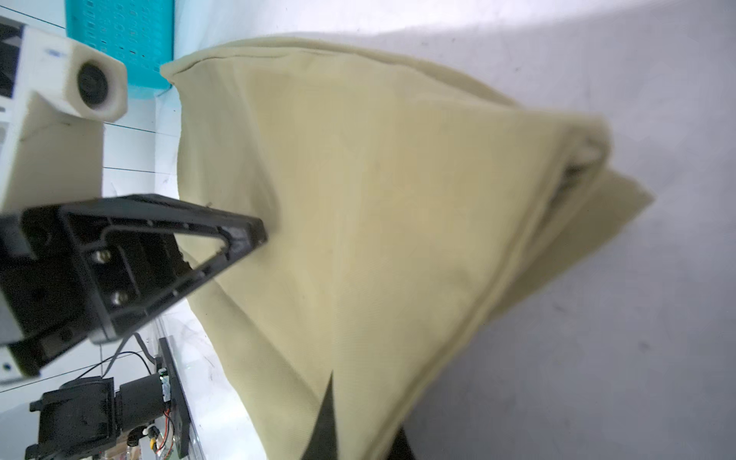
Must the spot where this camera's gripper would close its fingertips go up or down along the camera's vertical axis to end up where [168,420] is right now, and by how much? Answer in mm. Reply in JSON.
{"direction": "down", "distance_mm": 218}

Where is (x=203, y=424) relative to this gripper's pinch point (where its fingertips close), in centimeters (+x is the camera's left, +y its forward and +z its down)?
(18.0, 20.2, 15.9)

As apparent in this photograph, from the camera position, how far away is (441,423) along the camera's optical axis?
88 millimetres

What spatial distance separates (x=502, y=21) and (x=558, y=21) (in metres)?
0.013

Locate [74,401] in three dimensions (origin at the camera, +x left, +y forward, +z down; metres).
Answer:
(0.364, 0.328, 0.205)

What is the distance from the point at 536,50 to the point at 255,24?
0.587 ft

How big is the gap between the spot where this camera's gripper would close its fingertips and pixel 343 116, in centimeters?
9.1

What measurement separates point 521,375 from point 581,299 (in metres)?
0.025

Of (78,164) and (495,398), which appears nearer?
(495,398)

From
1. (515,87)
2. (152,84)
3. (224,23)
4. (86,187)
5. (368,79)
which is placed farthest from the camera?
(152,84)

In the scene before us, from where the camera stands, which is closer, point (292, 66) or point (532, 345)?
point (532, 345)

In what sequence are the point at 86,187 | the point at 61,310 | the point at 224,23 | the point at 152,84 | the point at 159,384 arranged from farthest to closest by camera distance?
the point at 159,384
the point at 152,84
the point at 224,23
the point at 86,187
the point at 61,310

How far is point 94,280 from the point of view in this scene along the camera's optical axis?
118 millimetres

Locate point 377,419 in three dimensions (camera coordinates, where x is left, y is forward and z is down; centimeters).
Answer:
(-0.5, 6.8, 4.7)

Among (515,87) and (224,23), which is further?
(224,23)

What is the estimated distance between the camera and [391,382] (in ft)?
0.242

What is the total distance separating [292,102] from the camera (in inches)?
4.70

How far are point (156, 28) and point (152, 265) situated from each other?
366mm

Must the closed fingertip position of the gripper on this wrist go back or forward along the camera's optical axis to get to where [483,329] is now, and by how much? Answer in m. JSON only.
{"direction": "back", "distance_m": 0.019}

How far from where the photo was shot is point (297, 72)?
11.5 cm

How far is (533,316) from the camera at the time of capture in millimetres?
68

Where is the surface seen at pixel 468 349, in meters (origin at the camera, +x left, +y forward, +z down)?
(-0.034, 0.081, 0.035)

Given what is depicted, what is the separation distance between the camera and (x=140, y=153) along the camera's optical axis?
54.8 centimetres

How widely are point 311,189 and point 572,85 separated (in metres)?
0.090

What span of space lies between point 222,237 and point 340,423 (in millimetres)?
102

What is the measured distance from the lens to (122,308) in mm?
124

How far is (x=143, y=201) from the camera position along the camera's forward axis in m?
0.148
